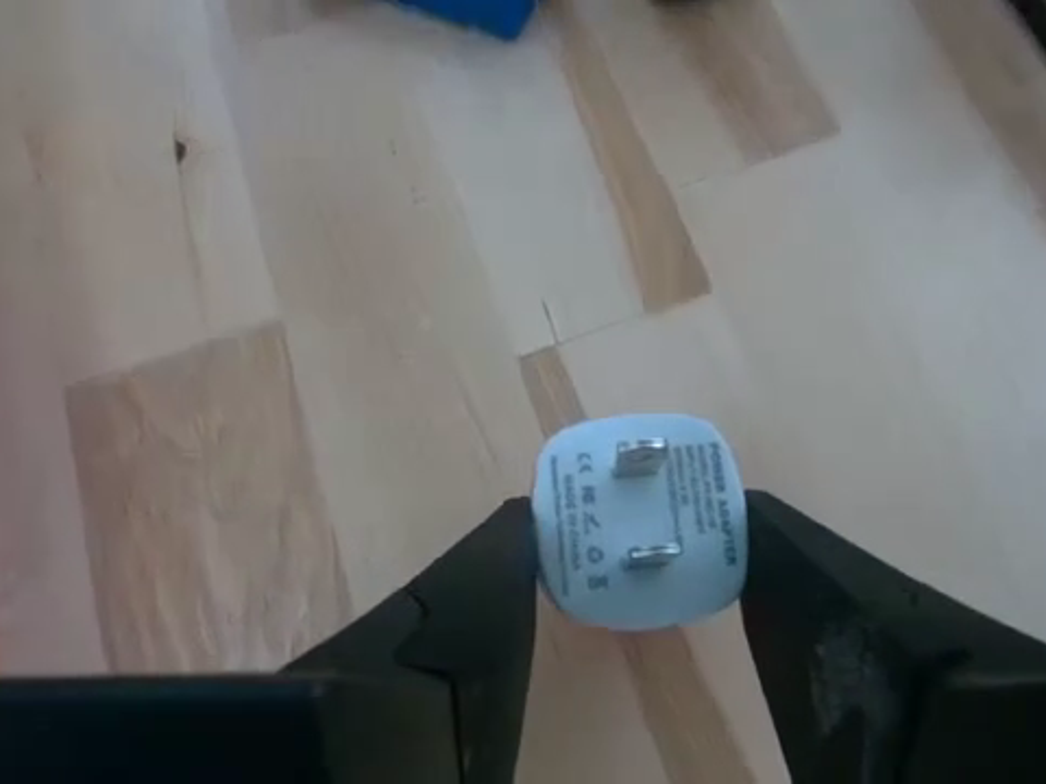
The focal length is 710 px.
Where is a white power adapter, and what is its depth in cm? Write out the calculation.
Pixel: (639, 499)
Edge pixels: (628, 417), (653, 627)
Apparent size = √((653 - 628)² + (627 - 417)²) = 211 px
Actual size ≈ 3.0 cm
Distance = focal length · actual size / apparent size = 710 · 3.0 / 211 = 10.1 cm
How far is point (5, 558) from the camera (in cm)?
13.4
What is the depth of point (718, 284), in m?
0.15
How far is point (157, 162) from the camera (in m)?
0.16
